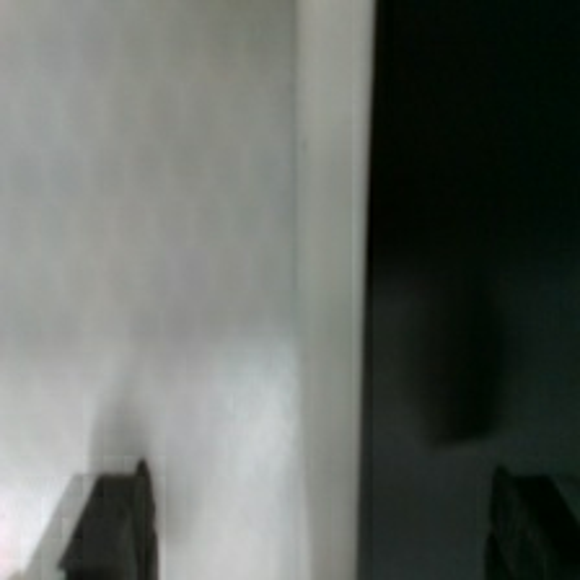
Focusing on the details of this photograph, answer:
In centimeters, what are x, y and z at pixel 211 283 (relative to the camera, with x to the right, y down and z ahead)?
(-1.6, 0.0, 8.0)

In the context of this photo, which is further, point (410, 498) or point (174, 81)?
point (410, 498)

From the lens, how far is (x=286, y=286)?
81mm

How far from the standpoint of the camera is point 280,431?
88 mm

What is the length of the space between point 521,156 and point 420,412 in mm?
36

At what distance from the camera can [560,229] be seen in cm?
8.5

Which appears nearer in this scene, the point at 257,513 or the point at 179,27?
the point at 179,27

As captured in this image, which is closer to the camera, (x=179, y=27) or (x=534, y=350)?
(x=179, y=27)

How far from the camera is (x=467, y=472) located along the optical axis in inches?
3.78

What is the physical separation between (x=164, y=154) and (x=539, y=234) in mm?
75

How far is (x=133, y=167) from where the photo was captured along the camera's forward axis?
0.244 feet

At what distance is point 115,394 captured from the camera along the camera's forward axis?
76 mm

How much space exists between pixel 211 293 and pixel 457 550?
6.9cm

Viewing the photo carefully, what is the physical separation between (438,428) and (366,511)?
0.020 metres

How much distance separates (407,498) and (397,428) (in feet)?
0.037

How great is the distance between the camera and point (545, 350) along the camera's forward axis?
91 mm

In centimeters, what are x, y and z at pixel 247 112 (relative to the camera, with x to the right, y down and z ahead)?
(-0.8, -1.8, 7.4)

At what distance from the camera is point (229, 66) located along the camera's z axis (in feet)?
0.236

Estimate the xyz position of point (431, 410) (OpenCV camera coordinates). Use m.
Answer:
(0.031, 0.016, 0.092)

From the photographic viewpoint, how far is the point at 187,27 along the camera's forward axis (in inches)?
2.77
